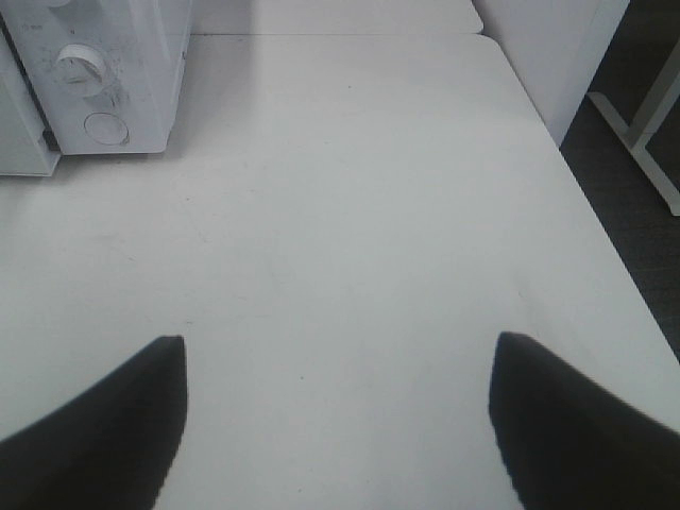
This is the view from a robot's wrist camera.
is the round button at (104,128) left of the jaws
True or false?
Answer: True.
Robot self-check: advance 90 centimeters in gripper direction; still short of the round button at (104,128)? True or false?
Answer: False.
